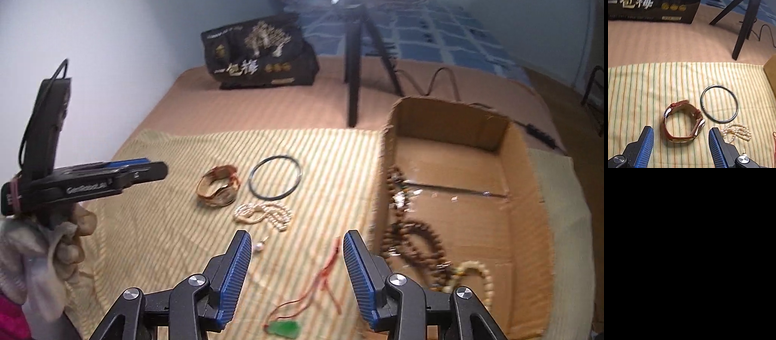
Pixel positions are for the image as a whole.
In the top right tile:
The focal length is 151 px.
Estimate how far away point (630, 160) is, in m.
0.072
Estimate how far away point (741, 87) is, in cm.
27.3
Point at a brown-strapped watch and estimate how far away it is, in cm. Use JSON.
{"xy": [670, 134], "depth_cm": 20.4}
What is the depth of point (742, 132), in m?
0.222
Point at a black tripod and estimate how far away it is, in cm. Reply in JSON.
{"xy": [743, 35], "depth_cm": 29.6}
